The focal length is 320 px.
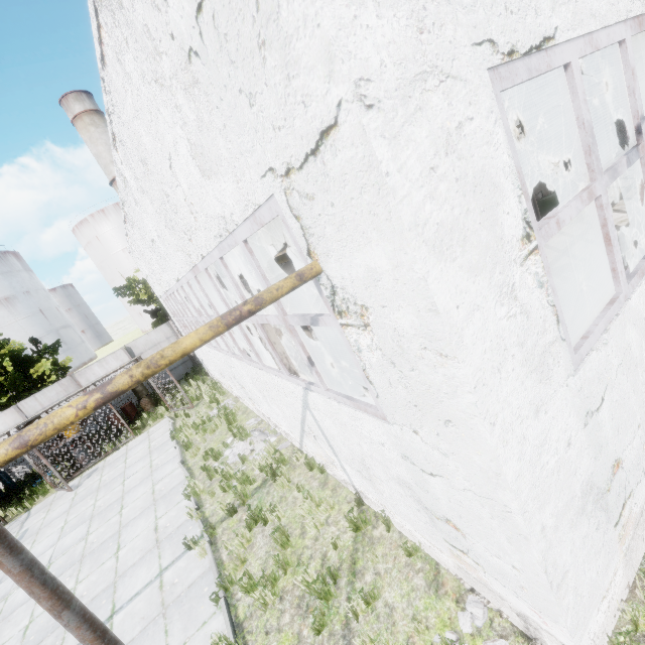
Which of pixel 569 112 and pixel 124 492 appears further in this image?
pixel 124 492

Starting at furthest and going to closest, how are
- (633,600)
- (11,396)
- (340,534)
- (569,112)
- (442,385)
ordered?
(11,396) → (340,534) → (633,600) → (569,112) → (442,385)

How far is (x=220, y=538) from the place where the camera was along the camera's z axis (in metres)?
6.90

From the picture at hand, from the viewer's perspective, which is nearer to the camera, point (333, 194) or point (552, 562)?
point (333, 194)

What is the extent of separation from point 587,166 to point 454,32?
6.64ft

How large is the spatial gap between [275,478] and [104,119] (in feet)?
241

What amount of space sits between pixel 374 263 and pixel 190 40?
2189mm

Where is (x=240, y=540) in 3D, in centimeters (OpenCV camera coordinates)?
(-160, 426, 629)

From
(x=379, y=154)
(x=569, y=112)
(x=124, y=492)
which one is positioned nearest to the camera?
(x=379, y=154)

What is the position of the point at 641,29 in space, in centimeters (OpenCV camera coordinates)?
(346, -318, 350)

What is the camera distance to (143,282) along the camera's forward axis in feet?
75.3

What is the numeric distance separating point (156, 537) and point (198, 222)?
7.81 meters

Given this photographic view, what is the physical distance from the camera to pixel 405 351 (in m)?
2.42

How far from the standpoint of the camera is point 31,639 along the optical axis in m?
6.82

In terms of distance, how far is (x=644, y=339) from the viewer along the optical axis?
11.7 feet

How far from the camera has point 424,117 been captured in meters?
1.86

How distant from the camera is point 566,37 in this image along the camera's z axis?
8.67 feet

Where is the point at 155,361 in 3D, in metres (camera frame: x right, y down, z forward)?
(-1.09, 0.25, 2.12)

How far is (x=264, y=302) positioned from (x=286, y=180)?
93 centimetres

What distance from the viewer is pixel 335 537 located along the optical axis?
540 cm

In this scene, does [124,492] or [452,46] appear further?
[124,492]

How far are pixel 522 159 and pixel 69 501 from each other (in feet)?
73.1

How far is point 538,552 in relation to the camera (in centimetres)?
253
